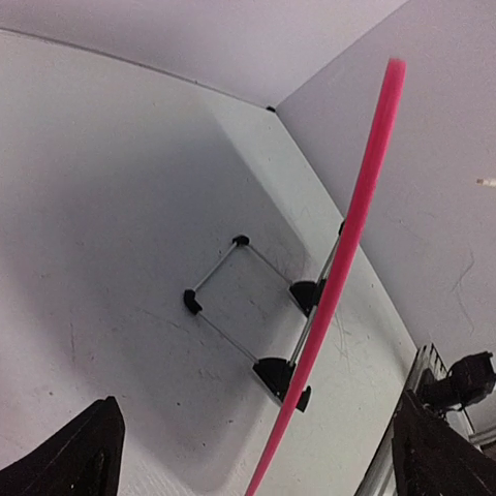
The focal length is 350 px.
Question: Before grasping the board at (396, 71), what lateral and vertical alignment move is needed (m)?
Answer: 0.041 to the right / 0.094 up

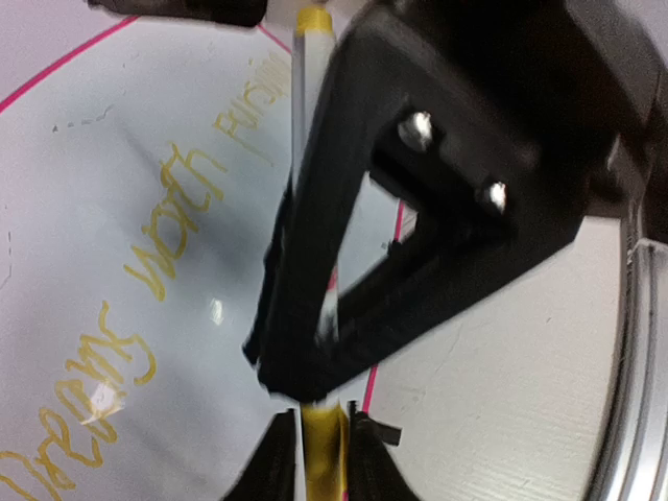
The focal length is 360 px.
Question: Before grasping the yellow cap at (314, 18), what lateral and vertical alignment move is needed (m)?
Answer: 0.003 to the left / 0.103 up

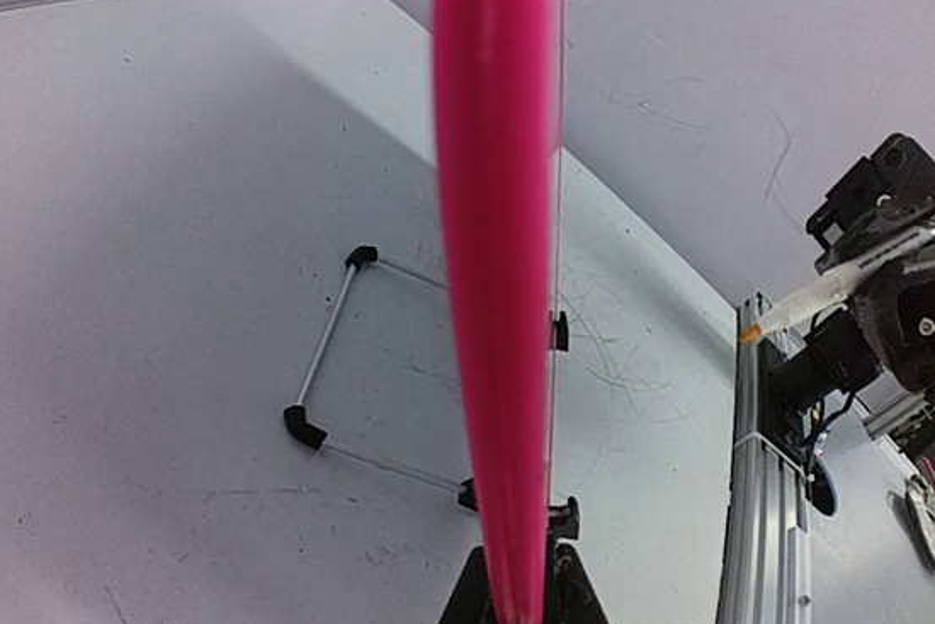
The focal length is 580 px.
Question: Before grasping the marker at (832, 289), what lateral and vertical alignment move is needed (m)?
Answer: 0.087 to the right / 0.017 up

